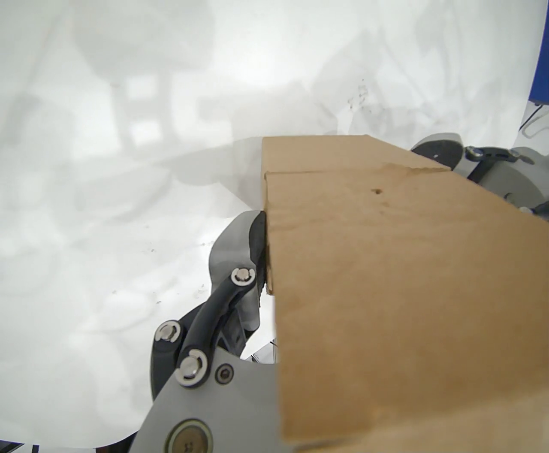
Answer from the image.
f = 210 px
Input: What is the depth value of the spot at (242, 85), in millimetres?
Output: 138 mm
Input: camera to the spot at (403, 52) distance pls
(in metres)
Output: 0.17 m
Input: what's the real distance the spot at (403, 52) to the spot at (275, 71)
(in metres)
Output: 0.13 m
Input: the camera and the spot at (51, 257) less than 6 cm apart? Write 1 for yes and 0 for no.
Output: 0
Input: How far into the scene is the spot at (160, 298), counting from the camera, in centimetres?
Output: 20 cm
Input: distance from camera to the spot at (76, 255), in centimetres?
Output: 15 cm
